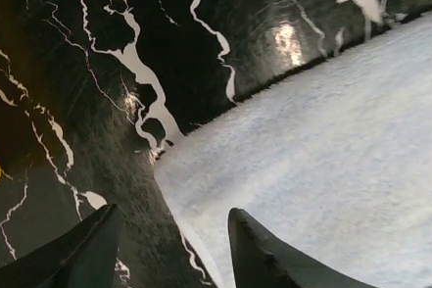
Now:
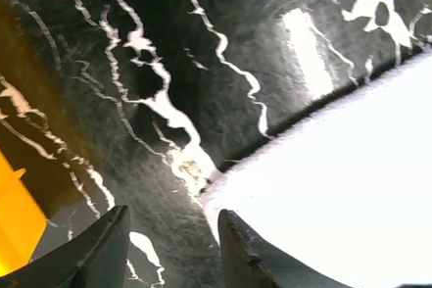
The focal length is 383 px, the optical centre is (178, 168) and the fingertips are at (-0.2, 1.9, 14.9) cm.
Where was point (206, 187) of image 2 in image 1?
[168, 149]
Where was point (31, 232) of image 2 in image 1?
out of view
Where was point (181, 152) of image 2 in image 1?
[146, 110]
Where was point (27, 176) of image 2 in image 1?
out of view
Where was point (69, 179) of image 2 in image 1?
[29, 129]
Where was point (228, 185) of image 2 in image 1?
[190, 150]
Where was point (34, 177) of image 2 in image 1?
out of view
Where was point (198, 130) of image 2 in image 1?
[164, 89]
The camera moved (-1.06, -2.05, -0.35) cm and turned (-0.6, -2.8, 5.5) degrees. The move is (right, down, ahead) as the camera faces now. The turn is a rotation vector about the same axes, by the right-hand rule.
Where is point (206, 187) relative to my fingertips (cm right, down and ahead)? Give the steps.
In image 1: (168, 149)
Lens distortion: small
Corrected for the turn = (168, 149) rotated by (0.6, 2.8, -5.5) degrees = (185, 145)
Parallax in y = 145 - 187 = -42 px
Pixels from centre = 145 - 168 = -23 px
Depth = (focal length · move down - pixels from centre · move ahead) / parallax = (383 · (-2.05) - (-23) · (-0.35)) / (-42) = (-785.15 - 8.05) / (-42) = -793.2 / (-42) = 18.9 cm
Right of the camera = (x - centre x) · depth / focal length = (206 - 178) · 18.9 / 383 = 1.4 cm
Down from the camera = (y - centre y) · depth / focal length = (187 - 168) · 18.9 / 383 = 0.9 cm
Offset = (right, down, depth) - fingertips = (1.4, 0.9, 18.9) - (-0.2, 1.9, 14.9) = (1.6, -1.0, 4.0) cm
Is that point where the fingertips would close? no
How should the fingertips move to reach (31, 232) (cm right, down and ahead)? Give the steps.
In image 1: out of view, so can't triangulate
Estimated depth ≈ 18.5 cm
Right of the camera = (x - centre x) · depth / focal length = (31 - 178) · 18.5 / 383 = -7.1 cm
Down from the camera = (y - centre y) · depth / focal length = (232 - 168) · 18.5 / 383 = 3.1 cm
Offset = (right, down, depth) - fingertips = (-7.1, 3.1, 18.5) - (-0.2, 1.9, 14.9) = (-6.9, 1.2, 3.6) cm
Is that point where the fingertips would close? no
